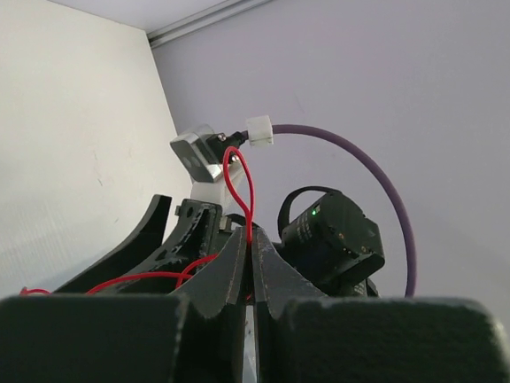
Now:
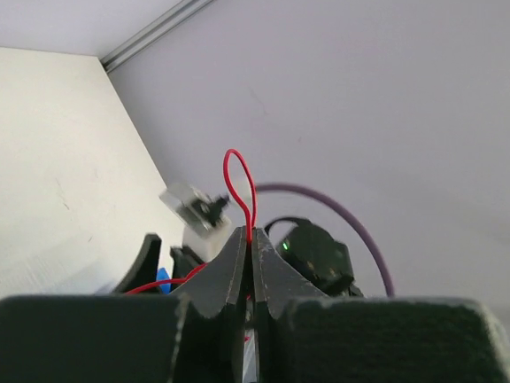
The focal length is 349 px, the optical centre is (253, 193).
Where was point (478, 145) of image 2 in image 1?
[509, 194]
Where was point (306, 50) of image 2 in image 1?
[359, 68]
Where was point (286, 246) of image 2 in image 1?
moved
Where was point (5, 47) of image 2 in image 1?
[64, 6]
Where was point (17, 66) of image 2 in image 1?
[72, 27]
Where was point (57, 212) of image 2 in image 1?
[91, 187]
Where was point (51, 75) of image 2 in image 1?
[102, 43]
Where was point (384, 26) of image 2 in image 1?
[443, 60]
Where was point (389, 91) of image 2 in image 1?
[433, 125]
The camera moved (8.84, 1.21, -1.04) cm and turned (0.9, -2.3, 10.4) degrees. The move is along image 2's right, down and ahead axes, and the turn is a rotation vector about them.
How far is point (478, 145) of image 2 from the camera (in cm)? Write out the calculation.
In image 1: (509, 194)
Lens distortion: small
Corrected for the turn = (509, 194) rotated by (-0.9, 2.3, -10.4) degrees = (527, 151)
Shift in x = 527 − 478 = 49 px
Pixels from centre = 527 − 253 = 274 px
Depth = (focal length × move right − pixels from centre × move ahead) ÷ shift = (349 × 8.84 − 274 × (-1.04)) ÷ 49 = (3085.16 − (-284.96)) ÷ 49 = 3370.12 ÷ 49 = 68.8 cm
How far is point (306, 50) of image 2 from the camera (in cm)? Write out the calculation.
In image 1: (359, 68)
Lens distortion: small
Corrected for the turn = (359, 68) rotated by (-0.9, 2.3, -10.4) degrees = (350, 54)
Shift in x = 350 − 306 = 44 px
Pixels from centre = 350 − 253 = 97 px
Depth = (focal length × move right − pixels from centre × move ahead) ÷ shift = (349 × 8.84 − 97 × (-1.04)) ÷ 44 = (3085.16 − (-100.88)) ÷ 44 = 3186.04 ÷ 44 = 72.4 cm
